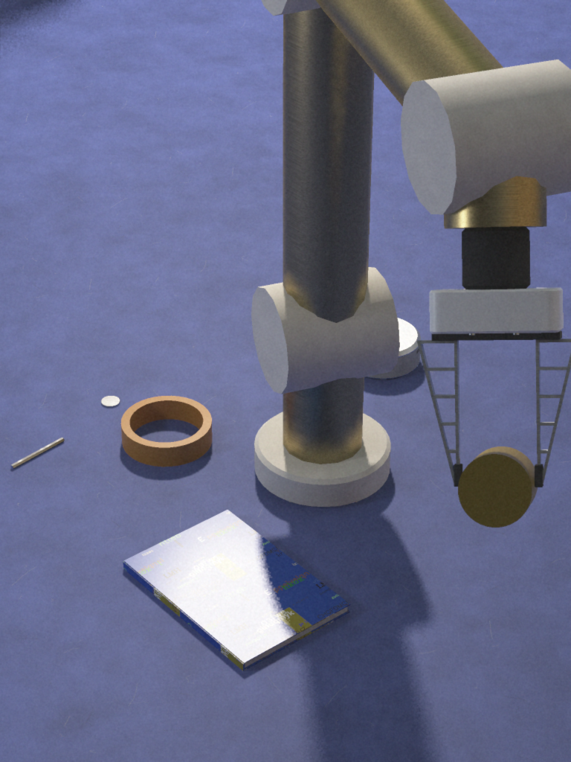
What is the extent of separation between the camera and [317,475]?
180.6 cm

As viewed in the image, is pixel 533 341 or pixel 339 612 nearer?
pixel 339 612

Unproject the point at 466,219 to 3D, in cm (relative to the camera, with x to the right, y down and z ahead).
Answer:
(13.8, -12.3, 140.4)

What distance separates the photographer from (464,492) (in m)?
1.426

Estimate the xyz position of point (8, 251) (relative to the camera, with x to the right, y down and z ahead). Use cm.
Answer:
(-33.7, -15.8, 224.3)

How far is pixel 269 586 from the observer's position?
1705 mm

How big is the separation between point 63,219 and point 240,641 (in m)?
0.831

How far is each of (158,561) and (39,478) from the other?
0.192 meters

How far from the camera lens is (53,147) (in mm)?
2476

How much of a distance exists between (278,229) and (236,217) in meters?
0.061

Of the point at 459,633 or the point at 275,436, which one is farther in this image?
the point at 275,436

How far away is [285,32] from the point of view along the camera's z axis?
1602 mm

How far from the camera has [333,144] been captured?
162.9 cm

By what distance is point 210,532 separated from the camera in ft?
5.812

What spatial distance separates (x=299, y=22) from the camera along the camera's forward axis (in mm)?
1575

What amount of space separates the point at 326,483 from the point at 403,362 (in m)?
0.248

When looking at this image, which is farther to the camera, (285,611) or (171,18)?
(171,18)
